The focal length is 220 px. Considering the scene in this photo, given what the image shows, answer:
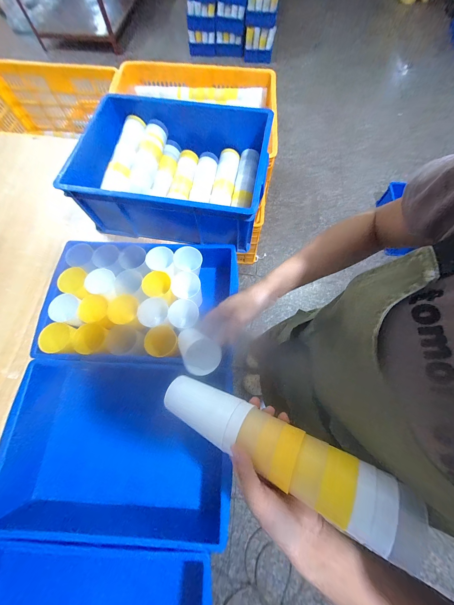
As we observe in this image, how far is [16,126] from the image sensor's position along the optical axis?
1.055 meters

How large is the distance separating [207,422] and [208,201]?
0.572 metres

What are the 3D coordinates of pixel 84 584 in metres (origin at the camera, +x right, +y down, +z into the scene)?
(-0.297, 0.587, 0.465)

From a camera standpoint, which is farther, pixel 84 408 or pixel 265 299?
pixel 84 408

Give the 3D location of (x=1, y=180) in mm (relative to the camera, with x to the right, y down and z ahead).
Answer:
(-725, -393, 717)

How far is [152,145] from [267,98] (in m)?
0.710

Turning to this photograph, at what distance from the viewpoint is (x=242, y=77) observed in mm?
942

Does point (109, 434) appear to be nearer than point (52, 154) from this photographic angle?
Yes

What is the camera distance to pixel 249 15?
1.761 metres

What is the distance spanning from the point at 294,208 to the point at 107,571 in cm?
182.7

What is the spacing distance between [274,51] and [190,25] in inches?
28.96

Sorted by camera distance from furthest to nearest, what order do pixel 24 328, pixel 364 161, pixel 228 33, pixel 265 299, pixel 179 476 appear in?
pixel 228 33
pixel 364 161
pixel 24 328
pixel 179 476
pixel 265 299

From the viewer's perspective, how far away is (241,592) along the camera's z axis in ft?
2.968

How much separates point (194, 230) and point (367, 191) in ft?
5.252

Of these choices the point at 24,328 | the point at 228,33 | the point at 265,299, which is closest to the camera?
the point at 265,299

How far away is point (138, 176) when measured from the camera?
1.971 ft

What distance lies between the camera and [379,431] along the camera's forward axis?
0.212 meters

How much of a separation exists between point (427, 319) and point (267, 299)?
7.74 inches

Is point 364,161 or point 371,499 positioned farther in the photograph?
point 364,161

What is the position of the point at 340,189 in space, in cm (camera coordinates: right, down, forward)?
(82.3, -81.6, 161.8)

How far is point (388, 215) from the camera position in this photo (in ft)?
1.116

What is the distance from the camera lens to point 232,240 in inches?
23.34

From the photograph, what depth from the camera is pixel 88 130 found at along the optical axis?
1.901 ft
